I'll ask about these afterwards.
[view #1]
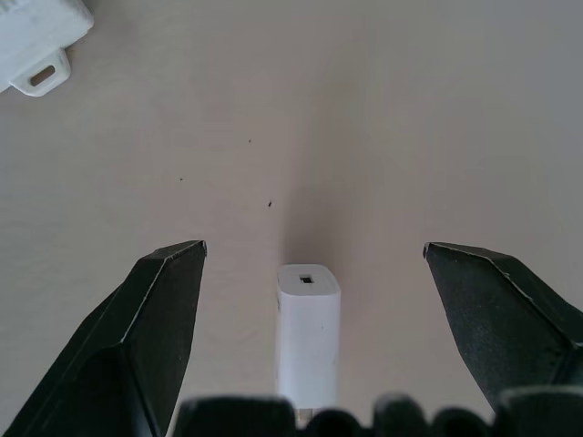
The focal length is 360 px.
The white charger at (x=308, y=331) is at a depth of 13.6 cm.
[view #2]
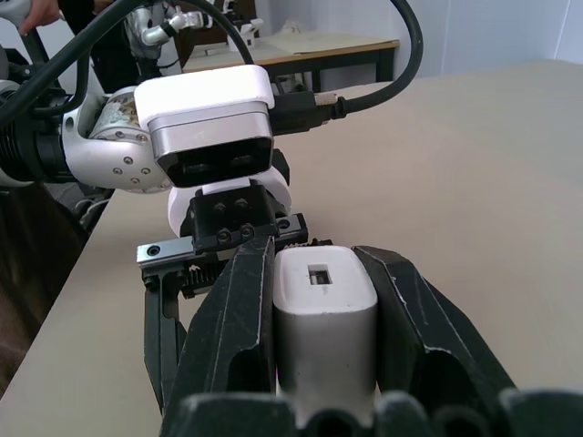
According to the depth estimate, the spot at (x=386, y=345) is 7.2 cm from the camera.
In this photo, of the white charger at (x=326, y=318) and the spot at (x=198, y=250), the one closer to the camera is the white charger at (x=326, y=318).
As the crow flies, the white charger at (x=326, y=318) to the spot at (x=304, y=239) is 9.5 cm.
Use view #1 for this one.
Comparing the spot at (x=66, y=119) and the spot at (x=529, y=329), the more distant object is the spot at (x=66, y=119).
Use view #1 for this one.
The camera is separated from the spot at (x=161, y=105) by 14.8 cm.
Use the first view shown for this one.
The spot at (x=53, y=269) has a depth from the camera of 15.3 cm.
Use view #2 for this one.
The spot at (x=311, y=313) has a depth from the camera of 7.1 cm.
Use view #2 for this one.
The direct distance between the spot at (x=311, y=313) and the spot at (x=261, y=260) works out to 1.5 cm.
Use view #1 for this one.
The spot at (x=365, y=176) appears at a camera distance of 16.5 cm.
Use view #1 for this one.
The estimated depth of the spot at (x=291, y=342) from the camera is 13.8 cm.
